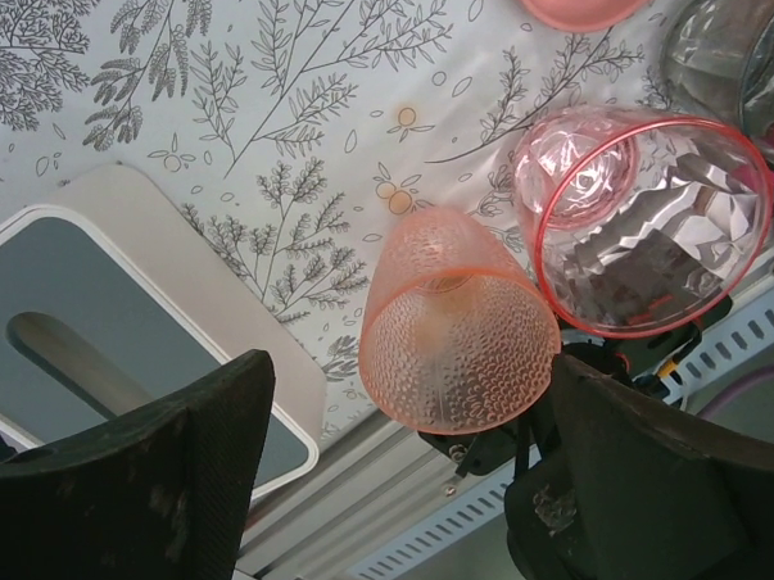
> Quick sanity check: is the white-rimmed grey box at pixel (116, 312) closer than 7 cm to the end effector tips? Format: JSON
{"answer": false}
